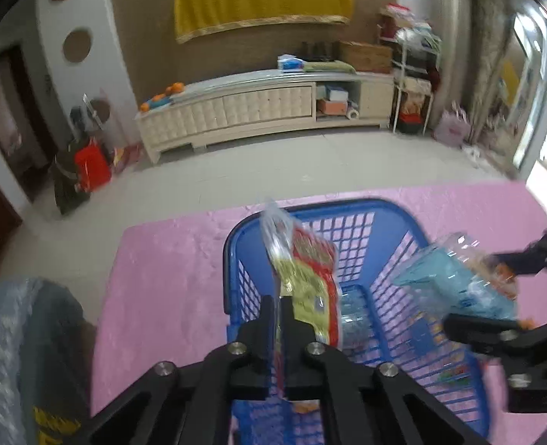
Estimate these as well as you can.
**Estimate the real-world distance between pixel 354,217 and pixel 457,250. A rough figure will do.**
About 12 cm

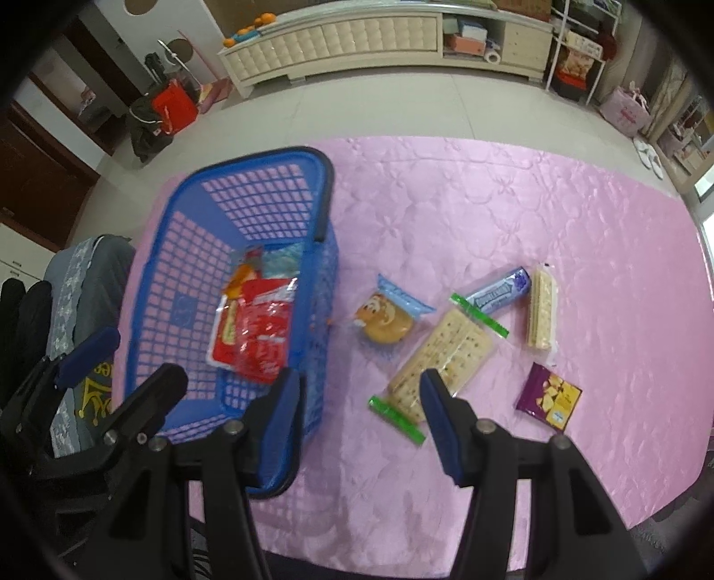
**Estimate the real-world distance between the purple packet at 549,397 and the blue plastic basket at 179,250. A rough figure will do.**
About 41 cm

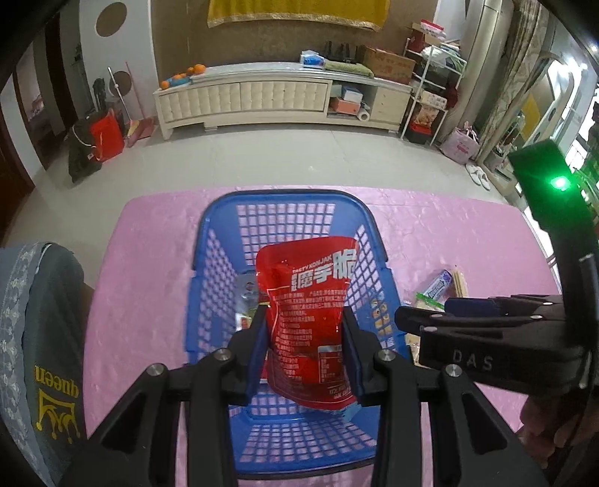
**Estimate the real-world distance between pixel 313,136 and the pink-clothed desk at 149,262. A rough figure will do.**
About 129 cm

